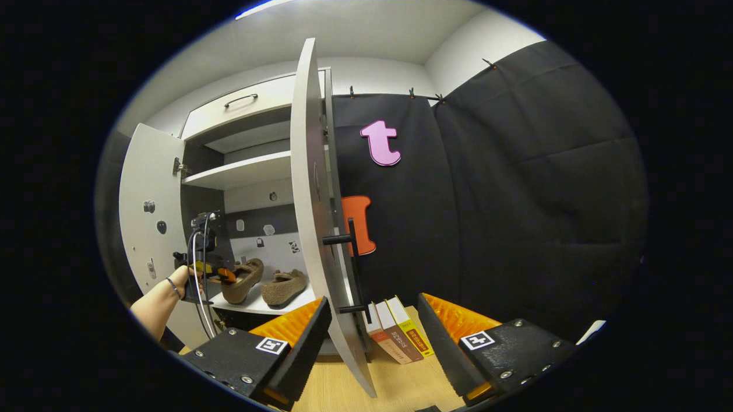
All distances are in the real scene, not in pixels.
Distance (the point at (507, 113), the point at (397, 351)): 1116 mm
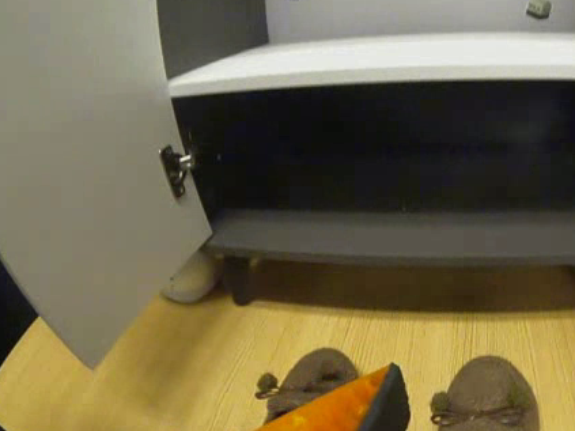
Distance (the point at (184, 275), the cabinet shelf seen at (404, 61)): 427 mm
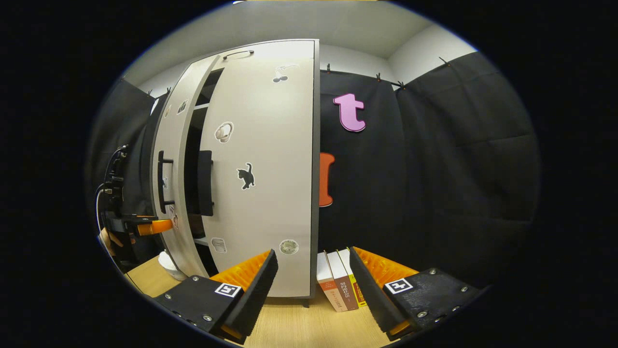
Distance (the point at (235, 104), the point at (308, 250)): 422 mm
